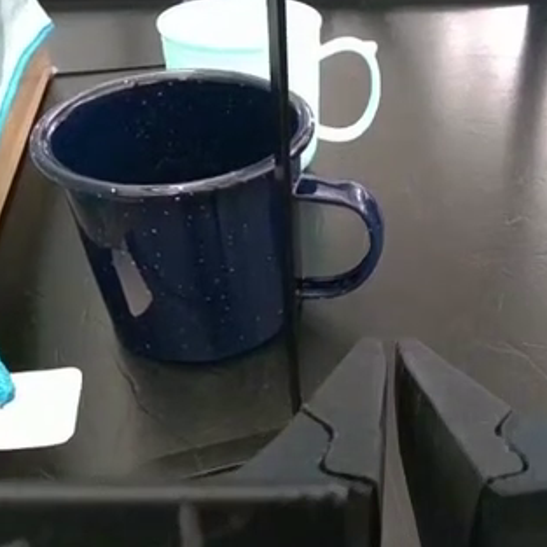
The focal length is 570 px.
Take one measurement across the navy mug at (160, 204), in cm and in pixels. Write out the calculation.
Actual size ≈ 12.2 cm
Opposite edges: (147, 74), (177, 359)
Size in pixels = √((177 − 147)² + (359 − 74)²) = 287 px
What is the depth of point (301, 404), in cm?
22.4
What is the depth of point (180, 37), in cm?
27.7
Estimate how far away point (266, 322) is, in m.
0.24
